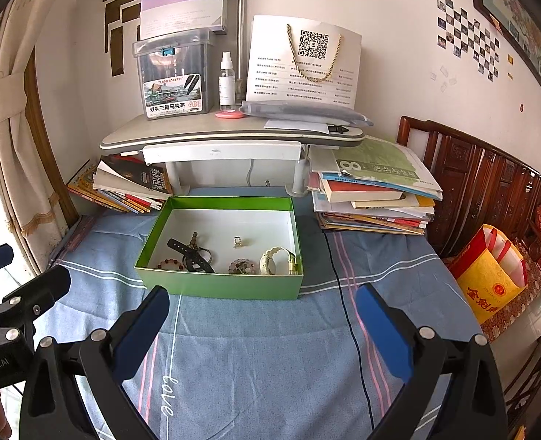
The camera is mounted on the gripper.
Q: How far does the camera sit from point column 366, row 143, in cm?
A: 49.0 cm.
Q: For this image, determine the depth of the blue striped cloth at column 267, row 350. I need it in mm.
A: 301 mm.
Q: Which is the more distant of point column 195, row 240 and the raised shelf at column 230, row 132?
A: Point column 195, row 240.
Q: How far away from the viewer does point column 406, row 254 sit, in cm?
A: 44.7 cm.
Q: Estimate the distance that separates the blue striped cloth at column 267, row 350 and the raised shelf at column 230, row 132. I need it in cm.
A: 33.2 cm.
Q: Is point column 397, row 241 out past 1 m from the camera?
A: No.
